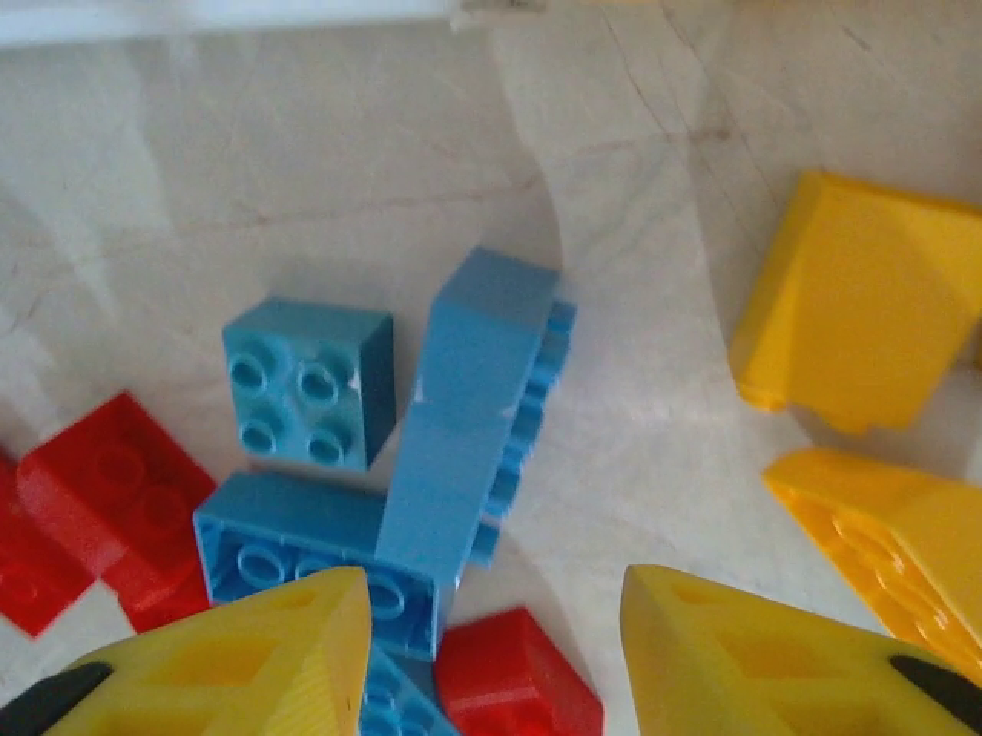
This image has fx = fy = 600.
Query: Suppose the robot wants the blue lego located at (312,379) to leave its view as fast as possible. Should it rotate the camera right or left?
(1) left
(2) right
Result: 2
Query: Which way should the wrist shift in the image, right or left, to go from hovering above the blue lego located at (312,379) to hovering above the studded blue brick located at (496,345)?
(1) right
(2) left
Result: 1
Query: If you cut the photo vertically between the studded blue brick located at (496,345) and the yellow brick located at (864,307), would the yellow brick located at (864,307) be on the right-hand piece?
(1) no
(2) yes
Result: 2
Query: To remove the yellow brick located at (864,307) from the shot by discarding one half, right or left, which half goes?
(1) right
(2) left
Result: 1
